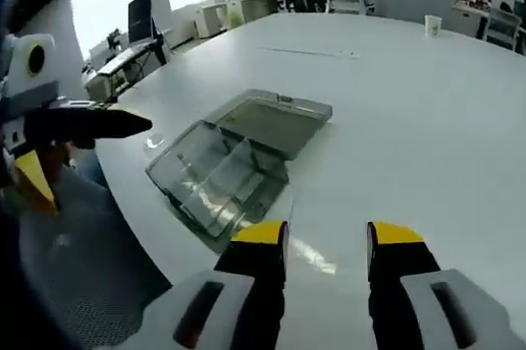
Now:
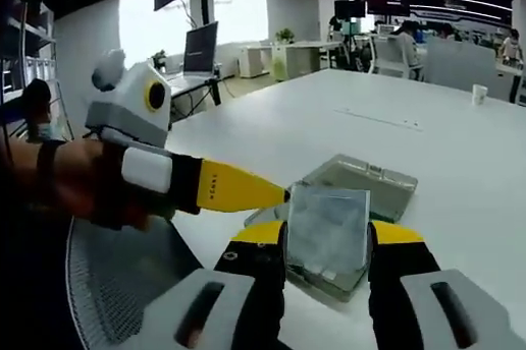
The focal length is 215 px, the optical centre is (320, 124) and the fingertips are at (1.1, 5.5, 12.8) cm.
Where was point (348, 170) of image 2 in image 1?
[260, 104]
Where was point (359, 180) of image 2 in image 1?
[267, 113]
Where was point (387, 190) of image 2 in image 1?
[296, 121]
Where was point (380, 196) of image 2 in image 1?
[286, 127]
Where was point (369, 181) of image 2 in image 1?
[279, 113]
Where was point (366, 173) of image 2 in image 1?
[277, 105]
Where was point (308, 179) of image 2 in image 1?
[213, 118]
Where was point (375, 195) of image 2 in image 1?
[279, 127]
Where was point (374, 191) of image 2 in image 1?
[279, 123]
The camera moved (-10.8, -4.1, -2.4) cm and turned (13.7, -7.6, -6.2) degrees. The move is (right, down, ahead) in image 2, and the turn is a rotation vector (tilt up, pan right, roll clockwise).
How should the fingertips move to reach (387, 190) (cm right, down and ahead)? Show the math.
Match in image 1: (296, 121)
Lens distortion: too large to triangulate
Estimated depth ~ 32.8 cm
Right of the camera ~ 11.1 cm
Down from the camera ~ 10.9 cm
From the fingertips = (right, down, depth) - fingertips = (11.1, 10.9, 32.8) - (1.1, 5.5, 12.8) = (10.0, 5.4, 20.0) cm
Would closing now pinch that exact spot? no
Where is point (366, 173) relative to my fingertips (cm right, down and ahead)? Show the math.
Match in image 1: (277, 105)
Lens distortion: small
Without the rotation = (277, 105) rotated by (-13.7, 7.6, 6.2) degrees = (305, 154)
Parallax in x = 305 - 366 = -61 px
Pixels from centre = 305 - 320 = -15 px
Depth = (focal length * move right - pixels from centre * move ahead) / parallax = (215 * (-10.8) - (-15) * (-2.4)) / (-61) = (-2322 - 36) / (-61) = -2358 / (-61) = 38.7 cm
Right of the camera ~ 8.6 cm
Down from the camera ~ 9.1 cm
From the fingertips = (right, down, depth) - fingertips = (8.6, 9.1, 38.7) - (1.1, 5.5, 12.8) = (7.5, 3.6, 25.9) cm
Would closing now pinch that exact spot? no
